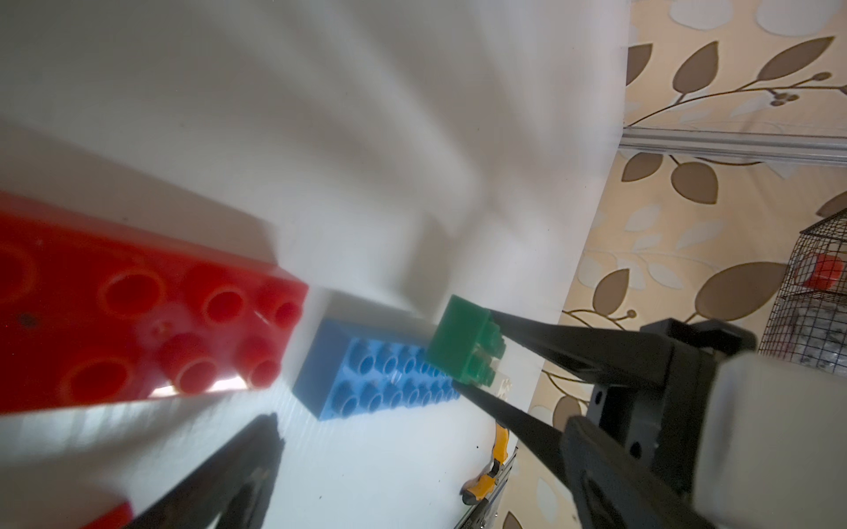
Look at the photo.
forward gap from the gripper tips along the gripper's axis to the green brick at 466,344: 4 cm
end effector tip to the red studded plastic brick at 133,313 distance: 8 cm
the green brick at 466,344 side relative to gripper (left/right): right
